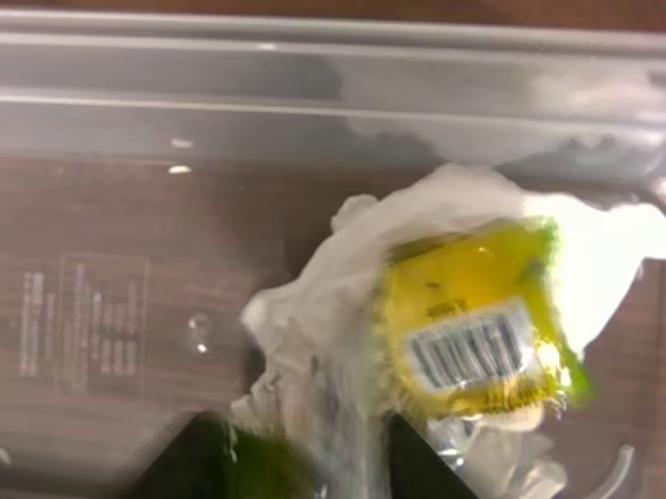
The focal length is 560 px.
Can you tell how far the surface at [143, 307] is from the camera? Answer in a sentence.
The distance between the lens and the surface at [143, 307] is 7.3 inches.
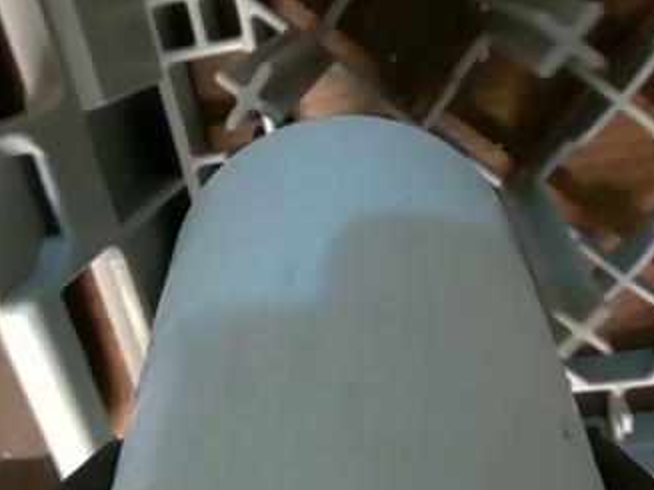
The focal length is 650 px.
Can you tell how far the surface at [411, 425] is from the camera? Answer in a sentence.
The distance between the lens and the surface at [411, 425] is 2.8 inches.
